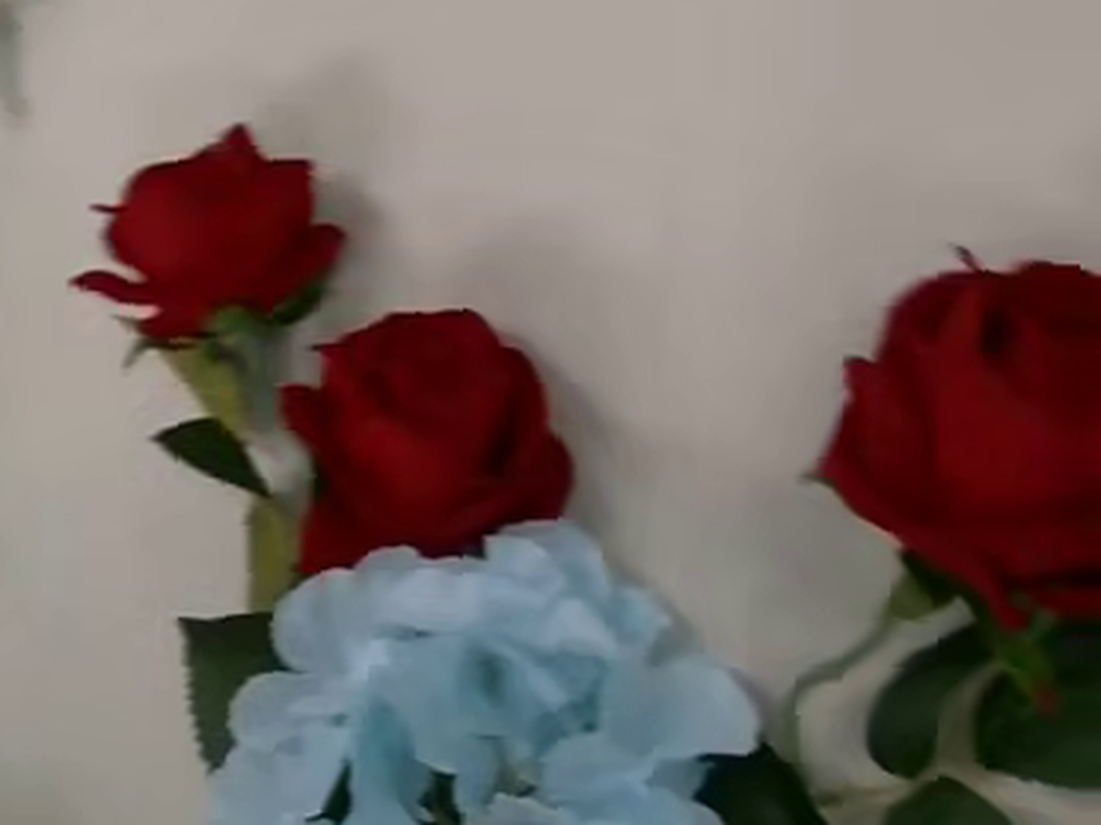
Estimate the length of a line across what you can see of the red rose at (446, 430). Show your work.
Real size ≈ 7.3 cm
Endpoints: (310, 450), (548, 416)
Apparent size = √((548 - 310)² + (450 - 416)²) = 240 px
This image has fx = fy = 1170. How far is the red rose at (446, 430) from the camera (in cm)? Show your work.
Distance = focal length × real size / apparent size = 1170 × 7.3 / 240 = 35.6 cm
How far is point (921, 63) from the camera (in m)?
0.289
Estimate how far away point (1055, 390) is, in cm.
22.3
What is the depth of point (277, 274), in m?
0.402
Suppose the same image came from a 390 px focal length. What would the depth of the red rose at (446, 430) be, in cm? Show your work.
Distance = focal length × real size / apparent size = 390 × 7.3 / 240 = 11.9 cm
